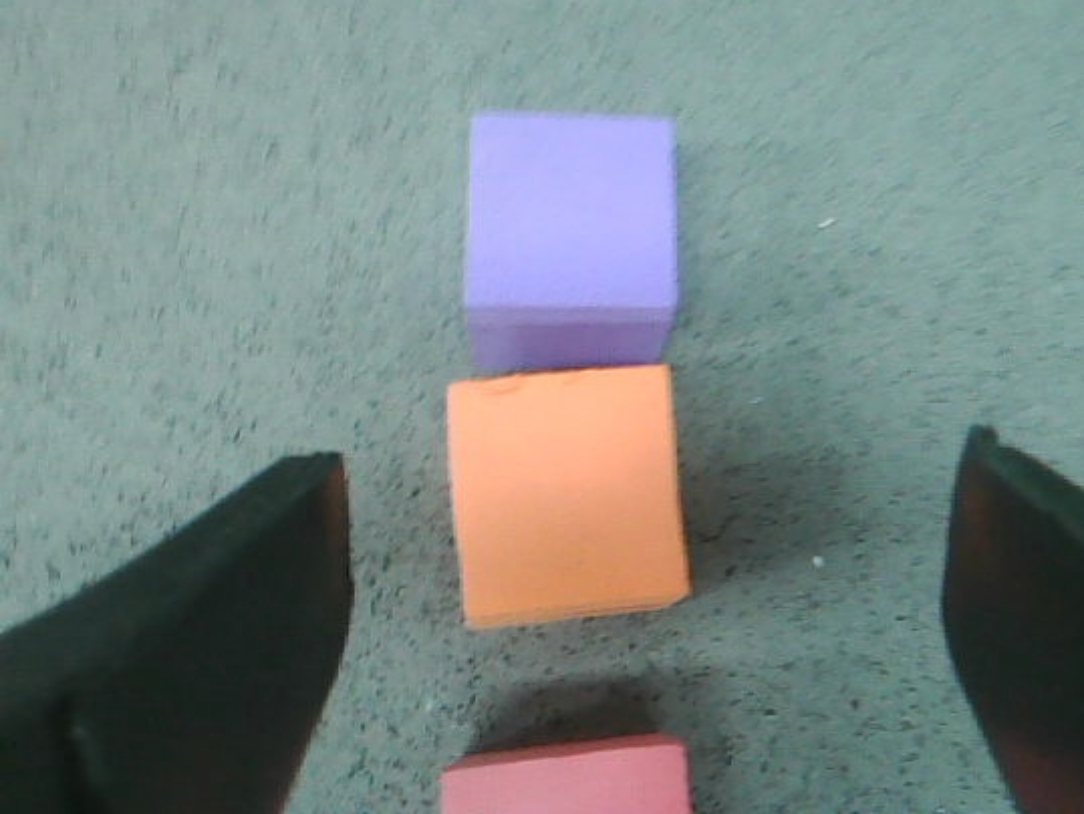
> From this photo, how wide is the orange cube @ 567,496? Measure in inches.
Approx. 2.3 in.
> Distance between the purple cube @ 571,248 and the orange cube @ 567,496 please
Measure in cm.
Approx. 7.0 cm.
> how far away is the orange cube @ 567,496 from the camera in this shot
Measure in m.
Approx. 0.259 m.
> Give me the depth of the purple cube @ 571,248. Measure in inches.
Approx. 11.2 in.
